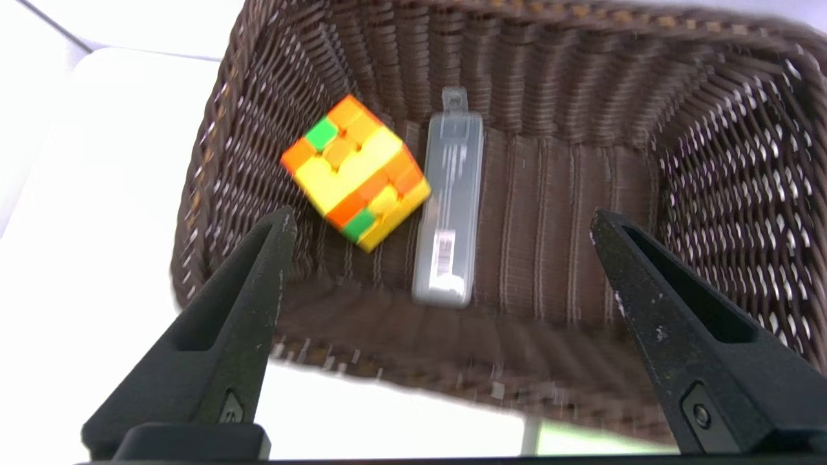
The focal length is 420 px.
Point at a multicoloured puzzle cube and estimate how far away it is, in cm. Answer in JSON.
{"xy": [356, 171], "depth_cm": 22.8}
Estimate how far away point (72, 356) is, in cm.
30.5
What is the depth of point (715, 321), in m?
0.09
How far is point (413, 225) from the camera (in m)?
0.29
